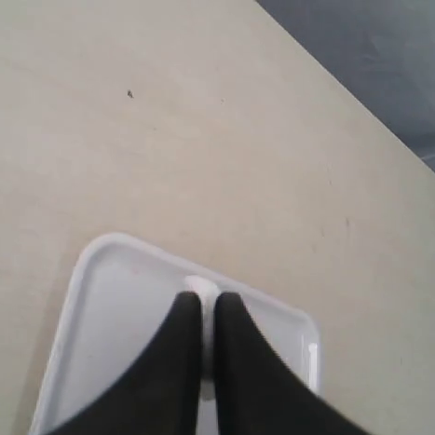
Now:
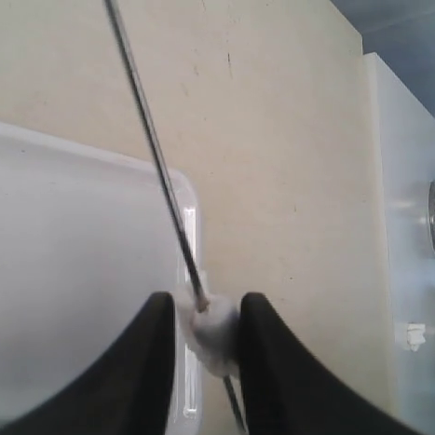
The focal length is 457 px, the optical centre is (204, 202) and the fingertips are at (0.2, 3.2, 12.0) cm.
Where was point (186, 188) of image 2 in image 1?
[311, 328]
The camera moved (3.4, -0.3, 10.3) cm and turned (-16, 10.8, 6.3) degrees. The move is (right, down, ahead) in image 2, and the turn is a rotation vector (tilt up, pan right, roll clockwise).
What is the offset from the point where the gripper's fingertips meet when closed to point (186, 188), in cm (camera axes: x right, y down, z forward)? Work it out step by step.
Match in image 1: (311, 328)
Lens distortion: small
Corrected for the turn = (311, 328) rotated by (16, -10.8, -6.3) degrees = (226, 189)
Shift in x = 226 - 186 = 40 px
Pixels from centre = 226 - 204 = 22 px
Depth = (focal length · move right - pixels from centre · move ahead) / shift = (457 · 3.4 - 22 · 10.3) / 40 = (1553.8 - 226.6) / 40 = 1327.2 / 40 = 33.2 cm
Right of the camera = (x - centre x) · depth / focal length = (186 - 204) · 33.2 / 457 = -1.3 cm
Down from the camera = (y - centre y) · depth / focal length = (188 - 202) · 33.2 / 457 = -1.0 cm
Offset = (right, down, depth) - fingertips = (-1.3, -1.0, 33.2) - (0.2, 3.2, 12.0) = (-1.5, -4.2, 21.2) cm
If I closed now, would that point be between the fingertips? no
